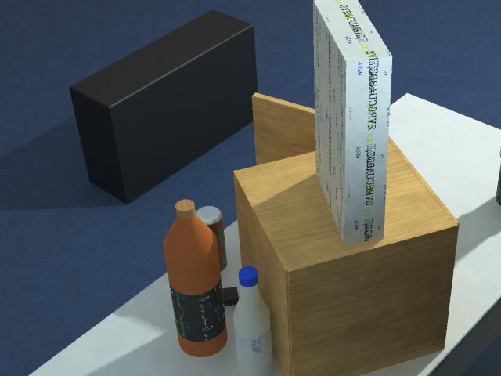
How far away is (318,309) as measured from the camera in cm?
136.1

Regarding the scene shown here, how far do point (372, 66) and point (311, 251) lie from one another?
1.044 feet

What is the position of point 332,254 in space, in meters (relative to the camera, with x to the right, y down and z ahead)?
(0.122, 0.100, 1.314)

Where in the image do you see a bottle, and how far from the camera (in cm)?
(252,327), 140.8 cm

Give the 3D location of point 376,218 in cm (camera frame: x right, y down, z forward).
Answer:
(18.7, 4.5, 130.7)

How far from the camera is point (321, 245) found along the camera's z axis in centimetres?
133.1

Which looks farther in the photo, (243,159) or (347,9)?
(243,159)

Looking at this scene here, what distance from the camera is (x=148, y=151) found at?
9.630ft

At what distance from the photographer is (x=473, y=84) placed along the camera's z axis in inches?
134.87

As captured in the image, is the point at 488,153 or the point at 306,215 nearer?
the point at 306,215

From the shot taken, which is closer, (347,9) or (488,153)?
(347,9)

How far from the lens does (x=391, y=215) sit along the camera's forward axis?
1377 mm

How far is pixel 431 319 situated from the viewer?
1.467 metres

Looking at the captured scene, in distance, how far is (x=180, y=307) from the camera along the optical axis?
148.0 cm

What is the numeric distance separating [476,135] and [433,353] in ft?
2.188

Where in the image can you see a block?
(230, 296)

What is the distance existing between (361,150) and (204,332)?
1.554 feet

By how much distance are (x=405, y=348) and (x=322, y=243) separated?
0.943 ft

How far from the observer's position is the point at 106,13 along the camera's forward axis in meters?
4.078
